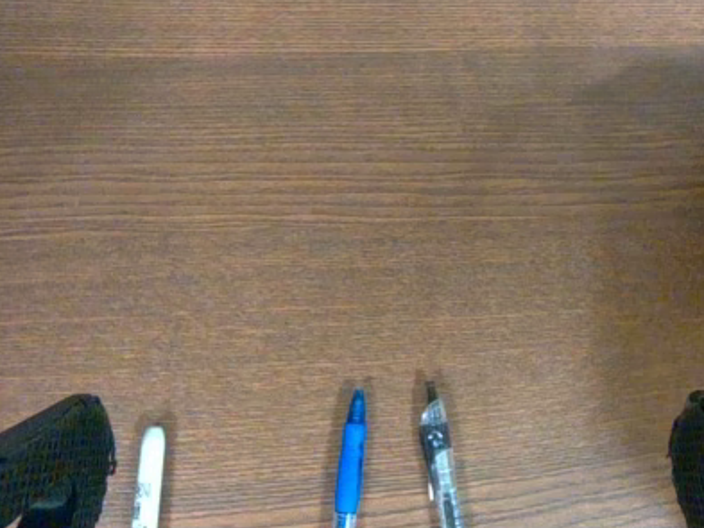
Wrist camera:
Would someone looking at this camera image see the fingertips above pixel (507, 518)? Yes.
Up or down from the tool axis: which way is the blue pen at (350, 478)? Down.
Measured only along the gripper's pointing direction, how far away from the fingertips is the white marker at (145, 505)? 11.4 cm.
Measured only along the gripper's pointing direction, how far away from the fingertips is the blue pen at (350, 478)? 12.5 cm.
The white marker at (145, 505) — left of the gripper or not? yes
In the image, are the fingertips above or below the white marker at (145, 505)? Above.
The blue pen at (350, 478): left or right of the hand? Left!
